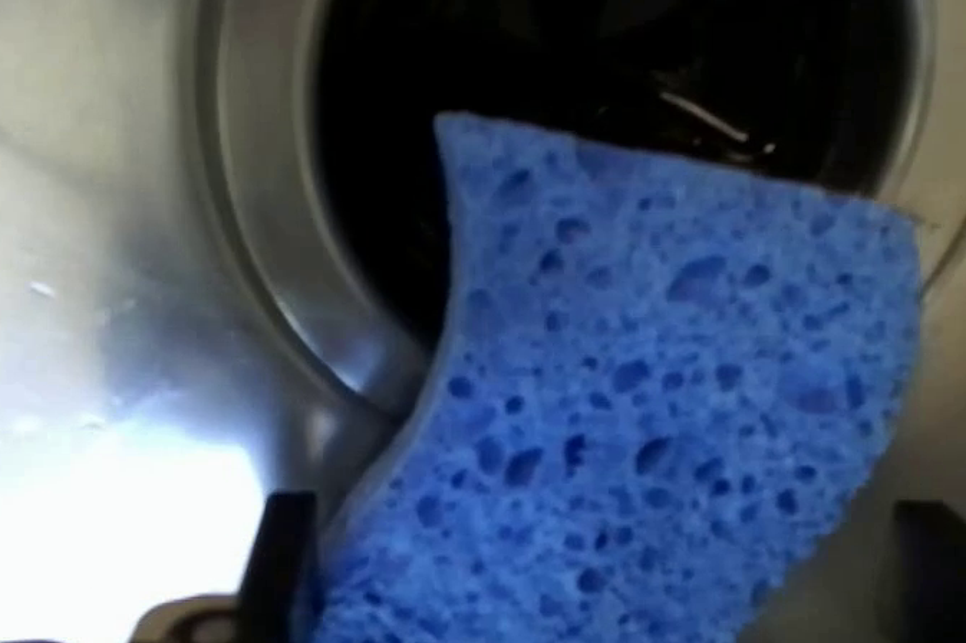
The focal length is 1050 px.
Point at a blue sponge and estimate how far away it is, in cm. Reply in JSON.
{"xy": [643, 438], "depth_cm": 14.9}
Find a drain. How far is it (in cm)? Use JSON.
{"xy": [656, 26], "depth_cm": 17.4}
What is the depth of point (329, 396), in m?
0.163
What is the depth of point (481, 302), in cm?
14.5
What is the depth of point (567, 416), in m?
0.148
